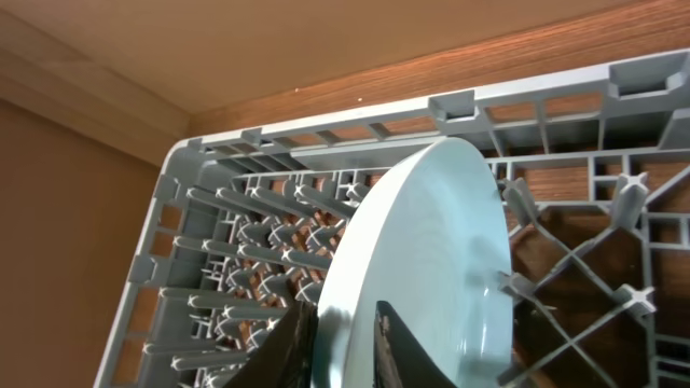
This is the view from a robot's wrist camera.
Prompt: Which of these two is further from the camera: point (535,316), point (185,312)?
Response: point (185,312)

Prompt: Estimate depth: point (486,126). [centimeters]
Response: 24.2 cm

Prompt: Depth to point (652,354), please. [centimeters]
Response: 19.9 cm

